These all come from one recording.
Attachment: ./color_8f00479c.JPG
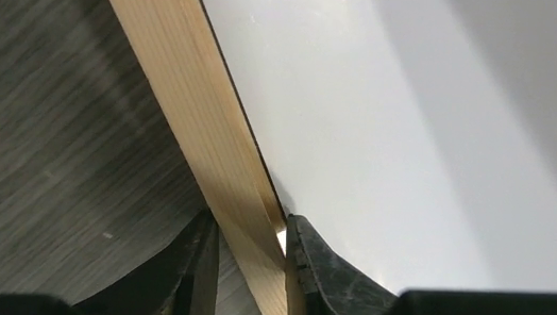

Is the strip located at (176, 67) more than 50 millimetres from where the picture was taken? Yes
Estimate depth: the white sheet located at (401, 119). Approx. 159 millimetres
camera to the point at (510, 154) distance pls Approx. 184 millimetres
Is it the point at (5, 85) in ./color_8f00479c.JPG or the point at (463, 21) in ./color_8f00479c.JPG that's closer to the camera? The point at (5, 85) in ./color_8f00479c.JPG
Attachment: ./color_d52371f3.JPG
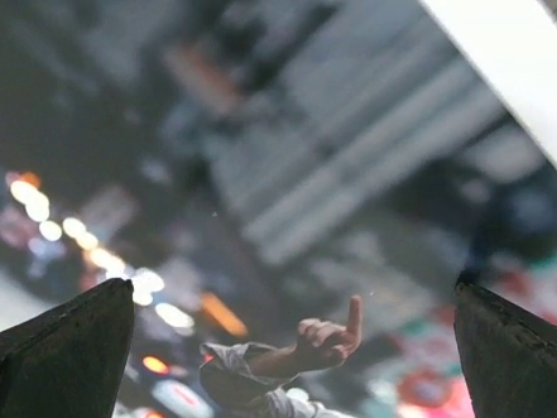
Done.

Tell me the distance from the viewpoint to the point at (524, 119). Approx. 118 millimetres
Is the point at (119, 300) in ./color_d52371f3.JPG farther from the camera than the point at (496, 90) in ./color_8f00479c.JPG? No
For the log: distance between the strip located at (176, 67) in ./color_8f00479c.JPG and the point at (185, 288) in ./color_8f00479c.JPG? Approx. 55 millimetres
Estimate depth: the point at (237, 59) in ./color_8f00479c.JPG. Approx. 132 millimetres
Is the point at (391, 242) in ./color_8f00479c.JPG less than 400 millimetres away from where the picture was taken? Yes
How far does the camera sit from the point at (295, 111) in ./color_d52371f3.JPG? Approx. 133 millimetres
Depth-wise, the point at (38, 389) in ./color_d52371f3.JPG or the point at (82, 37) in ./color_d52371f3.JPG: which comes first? The point at (38, 389) in ./color_d52371f3.JPG
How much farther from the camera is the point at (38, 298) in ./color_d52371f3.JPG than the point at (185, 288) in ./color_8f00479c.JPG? 116 millimetres
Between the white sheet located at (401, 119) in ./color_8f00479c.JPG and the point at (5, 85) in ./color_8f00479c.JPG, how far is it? Approx. 121 millimetres
